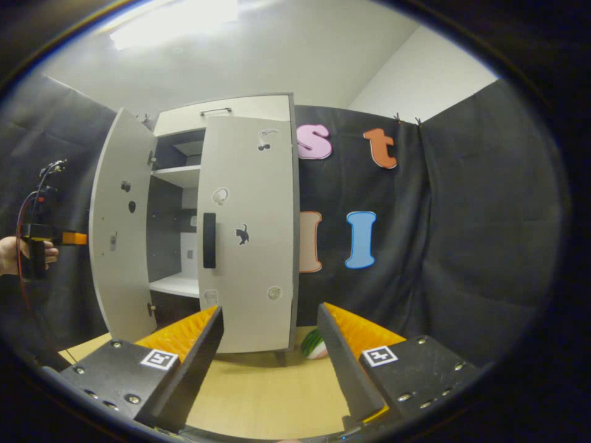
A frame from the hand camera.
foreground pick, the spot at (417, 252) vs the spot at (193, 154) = The spot at (193, 154)
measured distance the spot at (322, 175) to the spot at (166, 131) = 56.8 cm
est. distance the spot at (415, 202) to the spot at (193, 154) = 96.3 cm
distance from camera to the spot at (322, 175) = 72.5 cm
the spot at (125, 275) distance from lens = 34.2 cm
